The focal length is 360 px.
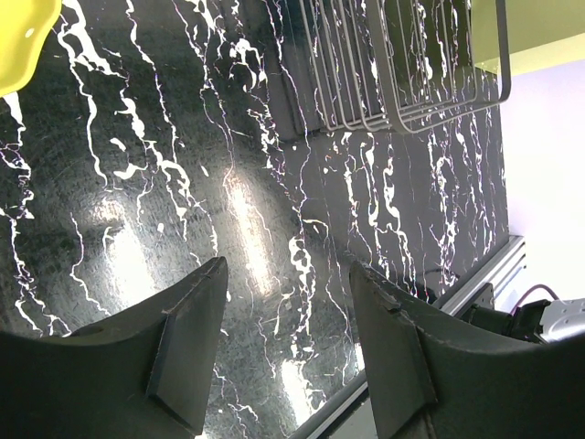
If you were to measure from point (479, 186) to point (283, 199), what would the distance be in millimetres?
459

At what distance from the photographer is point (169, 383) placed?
3.21 inches

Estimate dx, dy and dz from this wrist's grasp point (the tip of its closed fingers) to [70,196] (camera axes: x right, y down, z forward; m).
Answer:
(-0.147, -0.037, 0.087)

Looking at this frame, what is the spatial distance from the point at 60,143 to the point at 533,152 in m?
0.834

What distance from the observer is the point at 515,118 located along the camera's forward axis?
2.423ft

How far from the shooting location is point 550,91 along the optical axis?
68.1cm

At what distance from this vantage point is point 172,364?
0.083m

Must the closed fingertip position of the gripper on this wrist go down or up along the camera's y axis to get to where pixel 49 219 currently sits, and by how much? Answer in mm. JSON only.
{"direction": "up", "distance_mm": 22}

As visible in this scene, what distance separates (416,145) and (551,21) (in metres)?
0.271

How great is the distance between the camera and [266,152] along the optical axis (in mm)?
338

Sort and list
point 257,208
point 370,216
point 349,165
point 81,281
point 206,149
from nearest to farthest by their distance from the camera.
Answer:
point 81,281 → point 206,149 → point 257,208 → point 349,165 → point 370,216

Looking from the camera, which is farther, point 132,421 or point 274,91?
point 274,91

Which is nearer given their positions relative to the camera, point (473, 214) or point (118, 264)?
point (118, 264)

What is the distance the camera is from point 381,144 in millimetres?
452

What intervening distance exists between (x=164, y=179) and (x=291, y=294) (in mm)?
171

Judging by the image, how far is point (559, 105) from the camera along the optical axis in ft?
2.231

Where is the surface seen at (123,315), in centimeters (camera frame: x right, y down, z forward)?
(-4.1, 2.2, 8.6)

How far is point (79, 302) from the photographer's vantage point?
0.243m

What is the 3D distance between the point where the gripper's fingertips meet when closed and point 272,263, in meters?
0.203

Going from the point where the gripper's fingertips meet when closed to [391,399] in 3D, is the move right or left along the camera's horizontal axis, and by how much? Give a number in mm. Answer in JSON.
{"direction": "right", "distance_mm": 27}

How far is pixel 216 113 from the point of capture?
30.2cm

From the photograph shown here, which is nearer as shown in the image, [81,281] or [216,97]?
[81,281]

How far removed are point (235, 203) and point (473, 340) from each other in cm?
26.8

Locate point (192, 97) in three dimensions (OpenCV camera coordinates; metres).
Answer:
(-0.082, -0.102, 0.288)

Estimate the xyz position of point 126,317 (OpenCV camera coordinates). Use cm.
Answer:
(-3.9, 2.2, 8.3)

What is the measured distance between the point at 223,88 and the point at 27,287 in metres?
0.208

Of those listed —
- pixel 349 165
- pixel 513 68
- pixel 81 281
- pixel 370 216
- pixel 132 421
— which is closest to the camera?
pixel 132 421
